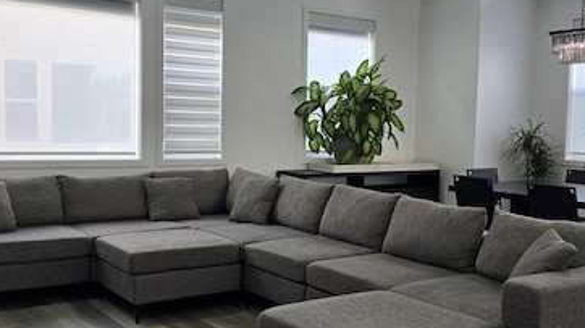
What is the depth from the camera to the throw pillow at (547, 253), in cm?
317.6
